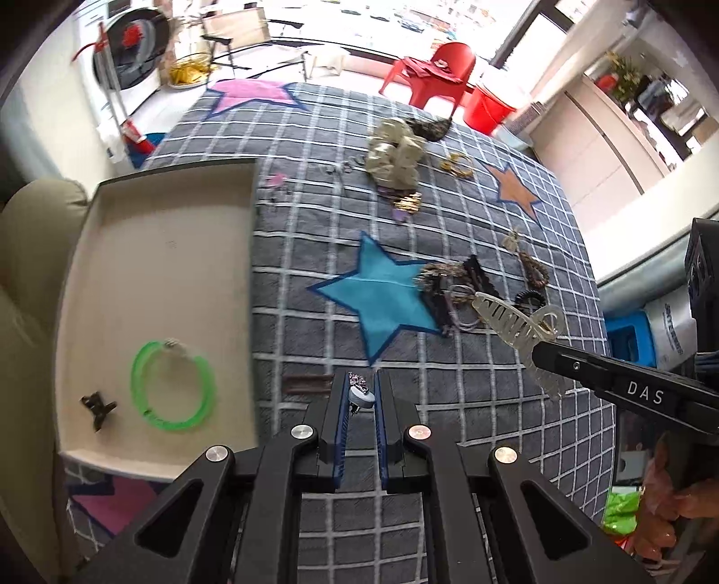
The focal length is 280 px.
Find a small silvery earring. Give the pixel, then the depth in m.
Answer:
(361, 395), 0.124 m

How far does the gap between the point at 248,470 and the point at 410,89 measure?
217.4 centimetres

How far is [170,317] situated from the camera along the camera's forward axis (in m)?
0.201

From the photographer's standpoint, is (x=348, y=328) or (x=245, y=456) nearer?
(x=245, y=456)

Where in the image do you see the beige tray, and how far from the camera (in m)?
(157, 252), 0.215 m

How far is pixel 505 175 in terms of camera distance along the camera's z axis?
414mm

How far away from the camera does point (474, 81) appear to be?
128.5 cm

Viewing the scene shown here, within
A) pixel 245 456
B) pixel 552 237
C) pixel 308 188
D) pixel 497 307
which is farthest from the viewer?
pixel 552 237

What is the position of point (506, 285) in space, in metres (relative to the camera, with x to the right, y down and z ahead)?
(0.182, -0.028, 0.316)

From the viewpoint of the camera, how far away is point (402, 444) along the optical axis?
7.7 centimetres

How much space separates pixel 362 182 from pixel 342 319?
17.4 centimetres

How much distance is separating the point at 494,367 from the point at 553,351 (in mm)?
123

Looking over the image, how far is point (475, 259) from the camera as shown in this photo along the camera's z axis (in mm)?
299

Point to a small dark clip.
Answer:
[98,407]

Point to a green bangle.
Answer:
(173,387)

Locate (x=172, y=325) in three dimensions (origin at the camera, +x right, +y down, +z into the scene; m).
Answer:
(-0.164, 0.016, 0.200)

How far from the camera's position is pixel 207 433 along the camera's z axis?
0.181m

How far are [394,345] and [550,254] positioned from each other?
32.4 cm

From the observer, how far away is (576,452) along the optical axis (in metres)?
0.265

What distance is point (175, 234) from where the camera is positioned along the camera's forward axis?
226 mm

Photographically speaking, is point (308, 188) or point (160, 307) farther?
point (308, 188)

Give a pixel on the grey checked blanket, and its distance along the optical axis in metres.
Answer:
(315, 216), 0.274 metres
